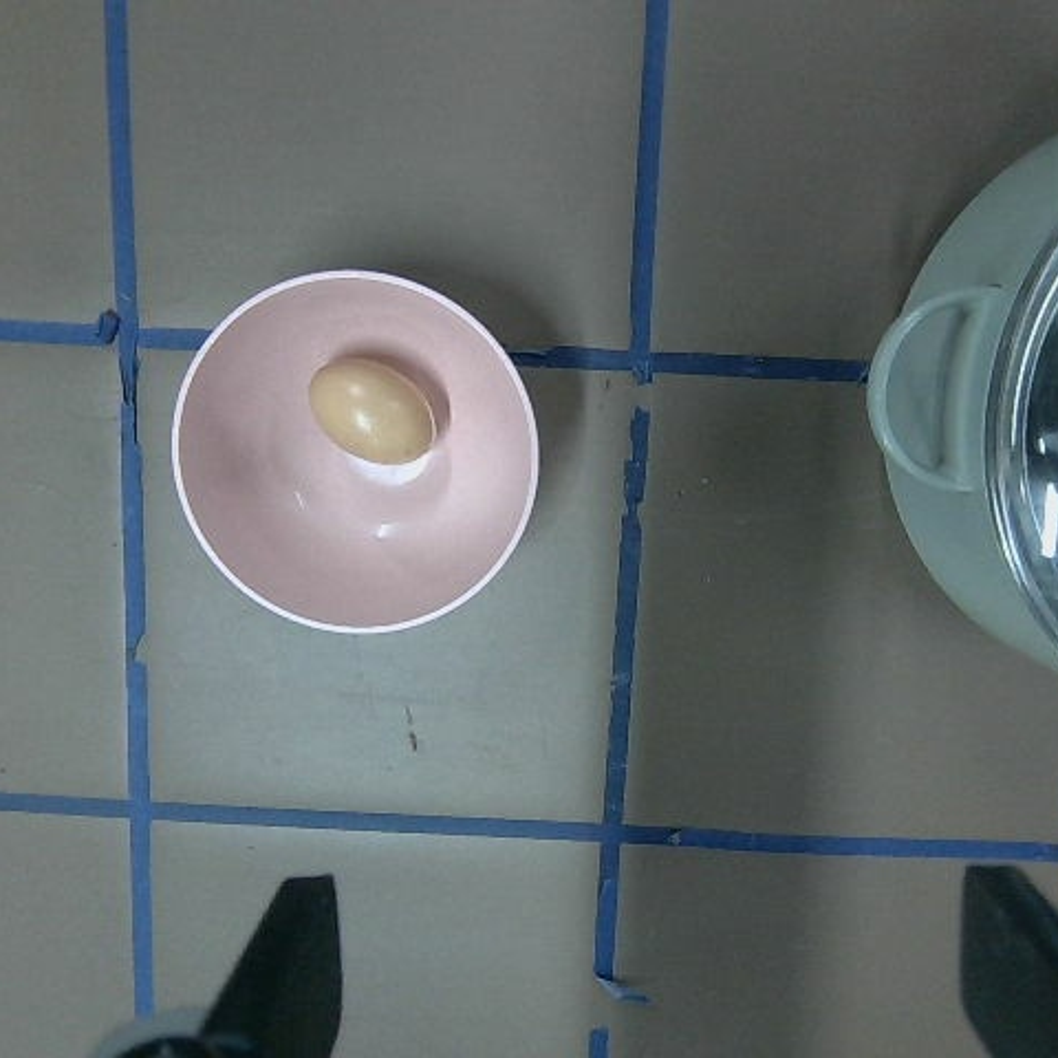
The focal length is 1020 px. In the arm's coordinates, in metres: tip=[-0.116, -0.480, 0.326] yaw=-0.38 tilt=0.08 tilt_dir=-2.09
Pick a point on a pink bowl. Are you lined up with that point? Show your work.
Pink bowl: pixel (340, 541)
Spot straight below the gripper: (598, 522)
Error right in the picture ≈ -0.120 m
Error up in the picture ≈ -0.006 m
Picture right, in the arm's axes = (cos(yaw), sin(yaw)) = (cos(-0.38), sin(-0.38)) = (0.929, -0.371)
Picture up, in the arm's axes = (-sin(yaw), cos(yaw)) = (0.371, 0.929)
Move = error right * picture right + error up * picture up = -0.120 * (0.929, -0.371) + (-0.006) * (0.371, 0.929) = (-0.114, 0.039) m
New position = tip + move = (-0.116, -0.480) + (-0.114, 0.039) = (-0.230, -0.441) m
Length of the move = sqrt((-0.114)^2 + 0.039^2) = 0.120 m
Lined up (within 0.02 m)? 0.120 >= 0.02, so no
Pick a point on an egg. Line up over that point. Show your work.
Egg: pixel (373, 413)
Spot straight below the gripper: (598, 522)
Error right in the picture ≈ -0.099 m
Error up in the picture ≈ 0.055 m
Picture right, in the arm's axes = (cos(yaw), sin(yaw)) = (cos(-0.38), sin(-0.38)) = (0.929, -0.371)
Picture up, in the arm's axes = (-sin(yaw), cos(yaw)) = (0.371, 0.929)
Move = error right * picture right + error up * picture up = -0.099 * (0.929, -0.371) + 0.055 * (0.371, 0.929) = (-0.072, 0.088) m
New position = tip + move = (-0.116, -0.480) + (-0.072, 0.088) = (-0.188, -0.392) m
Length of the move = sqrt((-0.072)^2 + 0.088^2) = 0.114 m
Lined up before moving (within 0.02 m)? 0.114 >= 0.02, so no
